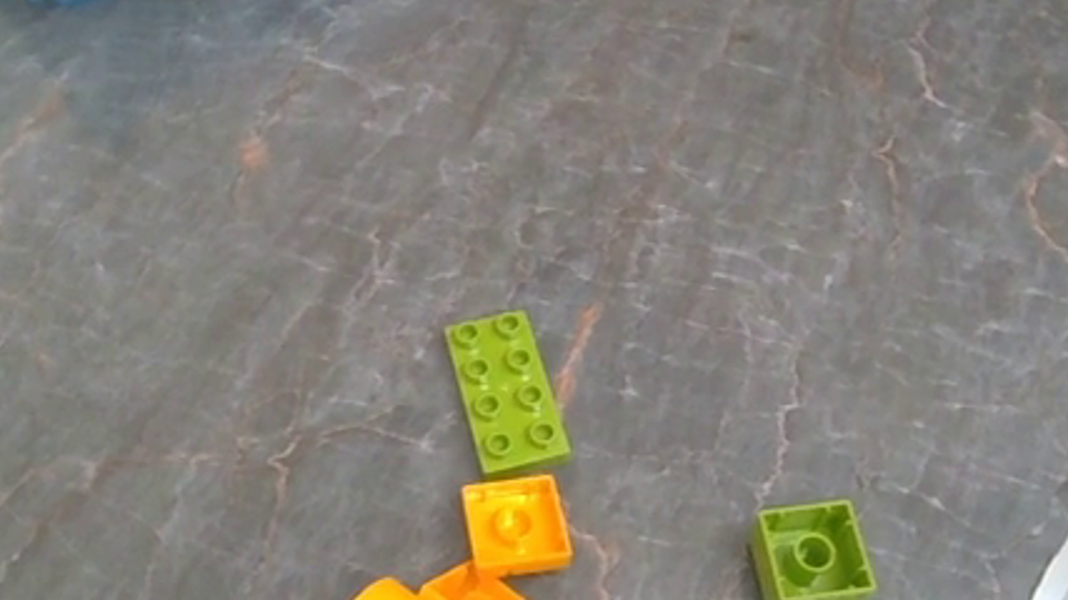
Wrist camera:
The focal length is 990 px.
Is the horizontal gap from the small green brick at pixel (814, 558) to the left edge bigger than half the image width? Yes.
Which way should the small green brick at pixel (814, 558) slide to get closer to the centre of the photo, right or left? Left.
